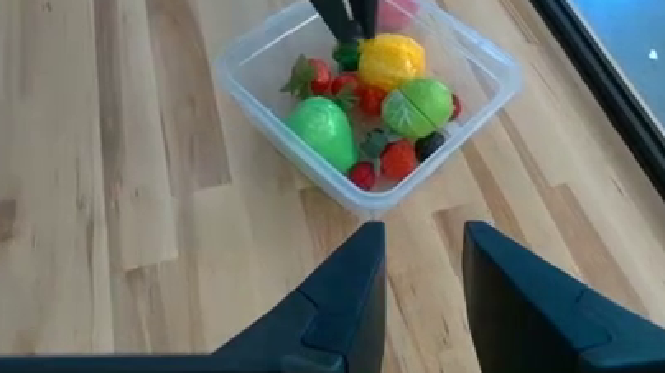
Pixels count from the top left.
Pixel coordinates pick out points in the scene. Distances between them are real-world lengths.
Input: So how far is the spot at 203,324 from the spot at 550,201? Roughly is fine. Tell me briefly.
Output: Roughly 272 mm.
Input: So how far is the spot at 122,352 from the spot at 20,35? Roughly is fine. Tell me briefly.
Output: Roughly 301 mm.
Input: So how far is the spot at 78,69 from the spot at 173,230? Roughly is fine. Tell me briefly.
Output: Roughly 177 mm.
Input: Say the depth of the spot at 122,352. Roughly is fine. Tell me briefly.
Output: Roughly 342 mm from the viewpoint.
Input: Is the spot at 203,324 farther from the camera than the spot at 78,69?
Output: no
Input: Checking: how far is the spot at 173,230 from my camera right now? Roughly is fine. Answer in a sentence.
Output: The spot at 173,230 sits about 384 mm away.
